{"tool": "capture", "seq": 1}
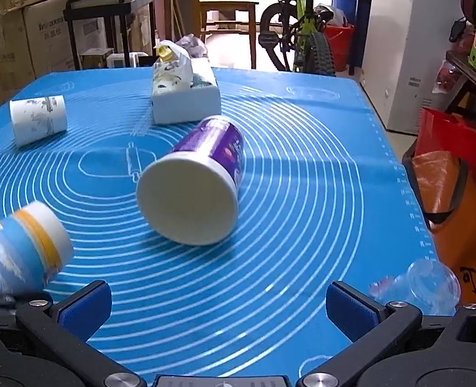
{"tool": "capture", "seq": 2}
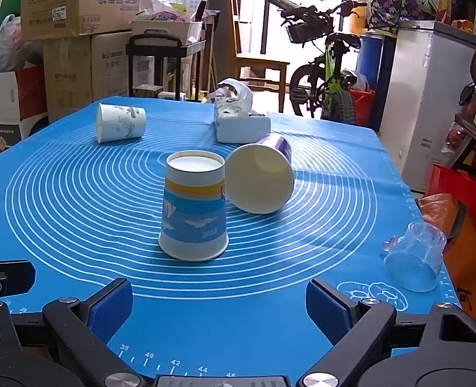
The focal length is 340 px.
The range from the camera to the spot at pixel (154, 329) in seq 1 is 21.1 centimeters.
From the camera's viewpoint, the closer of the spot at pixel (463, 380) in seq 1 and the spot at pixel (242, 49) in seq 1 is the spot at pixel (463, 380) in seq 1.
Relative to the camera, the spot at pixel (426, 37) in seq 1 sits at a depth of 107.6 centimeters.
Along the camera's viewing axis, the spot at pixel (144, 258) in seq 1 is 26.2 centimeters out.
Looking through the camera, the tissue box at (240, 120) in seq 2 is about 54.6 centimeters away.
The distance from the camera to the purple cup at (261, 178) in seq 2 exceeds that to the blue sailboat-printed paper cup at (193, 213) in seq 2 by 8.0 centimeters.
